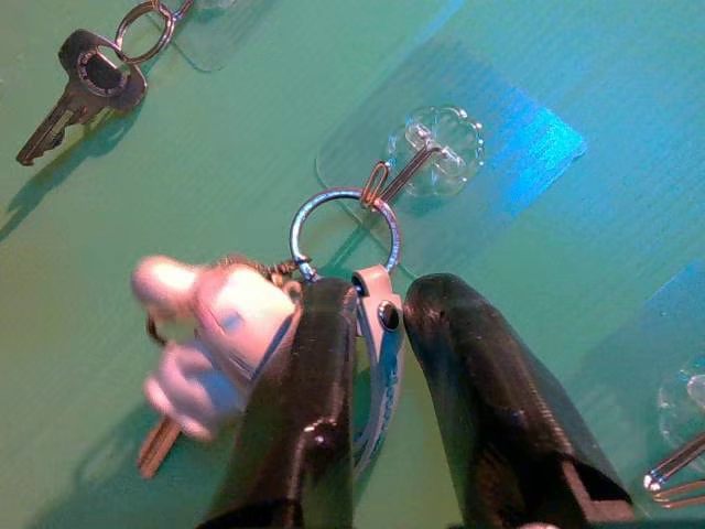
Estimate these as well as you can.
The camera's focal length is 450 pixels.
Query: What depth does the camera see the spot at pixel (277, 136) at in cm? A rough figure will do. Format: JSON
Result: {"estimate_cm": 14}
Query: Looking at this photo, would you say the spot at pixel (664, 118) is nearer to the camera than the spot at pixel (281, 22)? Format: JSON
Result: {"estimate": true}
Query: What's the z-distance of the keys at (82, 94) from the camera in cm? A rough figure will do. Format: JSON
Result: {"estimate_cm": 15}
